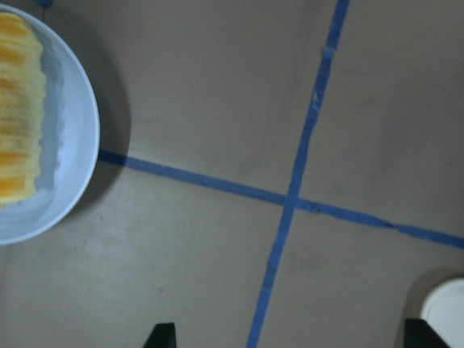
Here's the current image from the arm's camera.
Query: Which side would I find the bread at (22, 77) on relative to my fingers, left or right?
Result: left
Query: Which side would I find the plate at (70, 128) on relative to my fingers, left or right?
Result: left
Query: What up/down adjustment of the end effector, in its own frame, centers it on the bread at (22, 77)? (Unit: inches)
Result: 5.3 up
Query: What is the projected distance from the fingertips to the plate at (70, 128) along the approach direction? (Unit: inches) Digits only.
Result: 7.0
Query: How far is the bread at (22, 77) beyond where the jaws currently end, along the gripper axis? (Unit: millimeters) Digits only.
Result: 149
